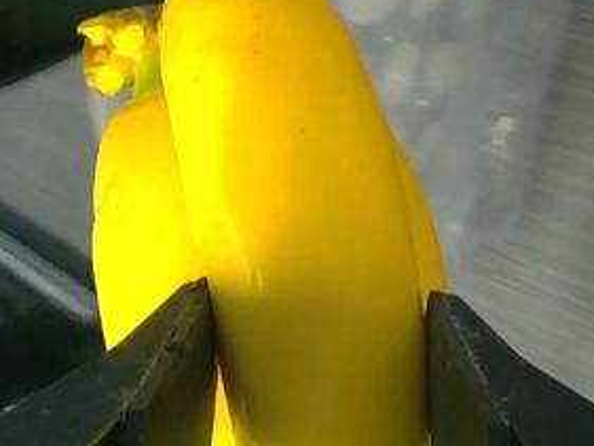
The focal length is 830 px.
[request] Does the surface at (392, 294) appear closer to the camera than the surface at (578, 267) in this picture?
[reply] yep
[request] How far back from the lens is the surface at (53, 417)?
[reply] 0.088 m
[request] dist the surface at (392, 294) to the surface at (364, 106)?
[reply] 0.033 m
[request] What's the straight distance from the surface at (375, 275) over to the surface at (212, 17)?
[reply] 0.052 m
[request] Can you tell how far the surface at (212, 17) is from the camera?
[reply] 0.142 m
